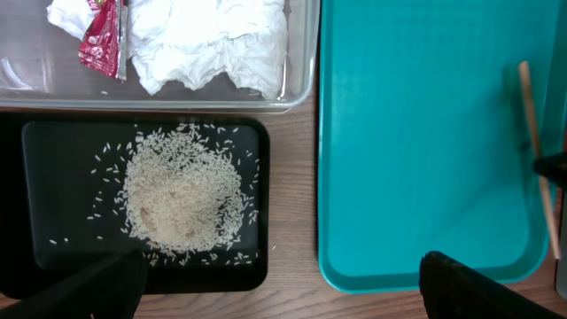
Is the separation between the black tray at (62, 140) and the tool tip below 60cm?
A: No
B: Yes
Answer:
B: Yes
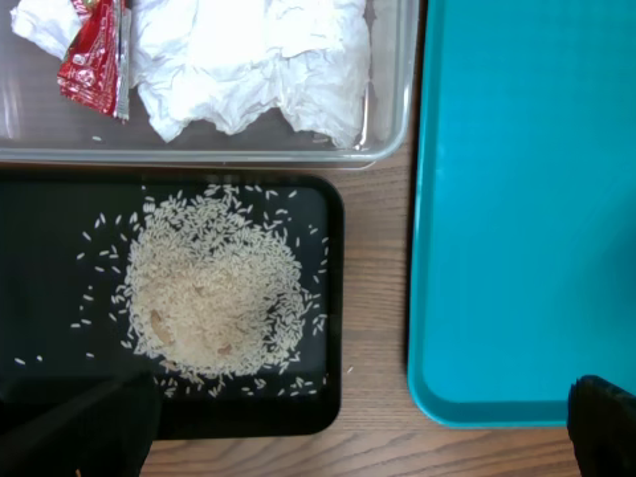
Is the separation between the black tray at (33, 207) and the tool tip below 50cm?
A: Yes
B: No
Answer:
A: Yes
